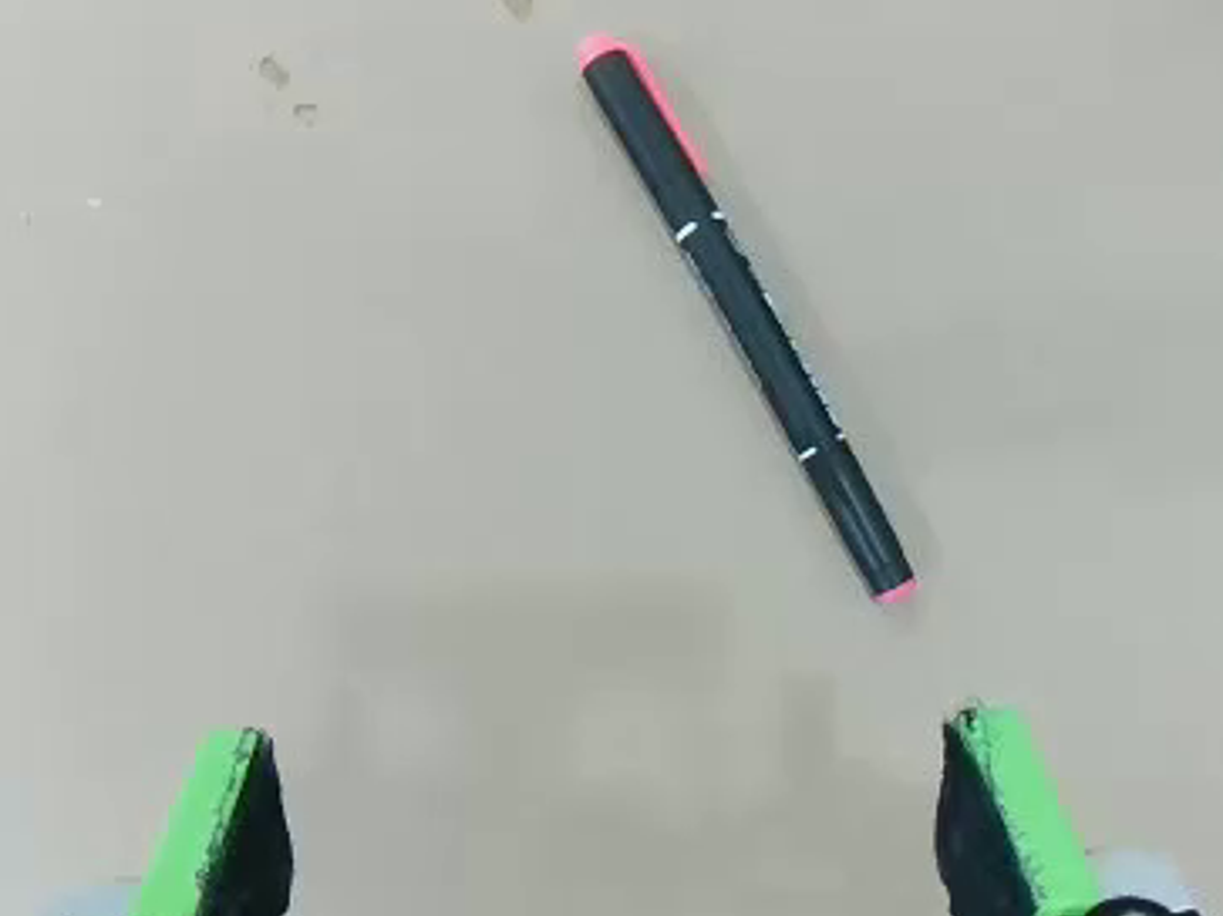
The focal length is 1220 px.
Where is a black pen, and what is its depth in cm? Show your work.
Location: (675, 173)
Endpoints: (598, 38), (908, 594)
Size in the image = √((908 - 598)² + (594 - 38)²) = 637 px
Actual size ≈ 13.6 cm
Distance from the camera = focal length × actual size / size in the image = 1220 × 13.6 / 637 = 26.0 cm
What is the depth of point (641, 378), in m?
0.25
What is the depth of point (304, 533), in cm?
26.0
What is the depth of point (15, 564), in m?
0.27
